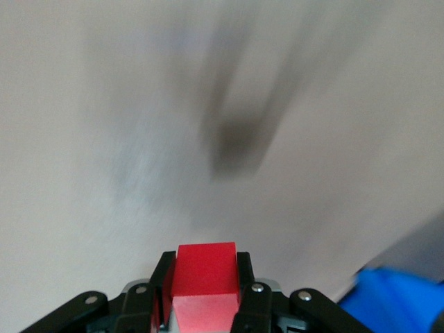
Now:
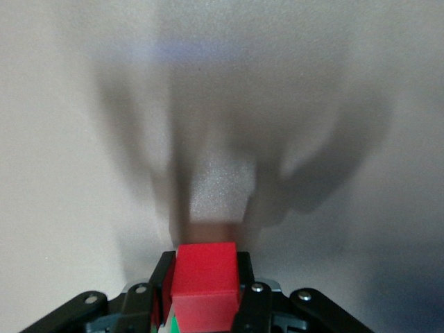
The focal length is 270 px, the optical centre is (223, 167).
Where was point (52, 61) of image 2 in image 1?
[114, 214]
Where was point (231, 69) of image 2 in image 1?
[196, 231]
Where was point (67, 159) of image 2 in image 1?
[101, 248]
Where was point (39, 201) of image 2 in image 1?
[74, 262]
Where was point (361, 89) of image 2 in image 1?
[247, 246]
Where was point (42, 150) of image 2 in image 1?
[89, 242]
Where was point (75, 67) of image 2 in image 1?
[124, 218]
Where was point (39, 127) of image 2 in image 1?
[92, 234]
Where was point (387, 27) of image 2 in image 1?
[260, 230]
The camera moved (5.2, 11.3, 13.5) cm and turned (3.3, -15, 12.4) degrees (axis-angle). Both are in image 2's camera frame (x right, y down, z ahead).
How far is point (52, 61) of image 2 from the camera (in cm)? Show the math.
Same point in image 1: (114, 214)
Lens distortion: small
Without the rotation = (114, 214) rotated by (-3.3, 15, -12.4) degrees = (202, 241)
Parallax in y = 241 - 61 = 180 px
Pixels from centre = 241 - 167 = 74 px
Depth = (focal length × move down - pixels from centre × move ahead) / parallax = (270 × 11.3 - 74 × 13.5) / 180 = (3051 - 999) / 180 = 2052 / 180 = 11.4 cm
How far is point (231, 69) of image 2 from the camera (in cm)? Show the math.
Same point in image 1: (196, 231)
Lens distortion: small
Without the rotation = (196, 231) rotated by (-3.3, 15, -12.4) degrees = (283, 245)
Parallax in y = 245 - 69 = 176 px
Pixels from centre = 245 - 167 = 78 px
Depth = (focal length × move down - pixels from centre × move ahead) / parallax = (270 × 11.3 - 78 × 13.5) / 176 = (3051 - 1053) / 176 = 1998 / 176 = 11.4 cm
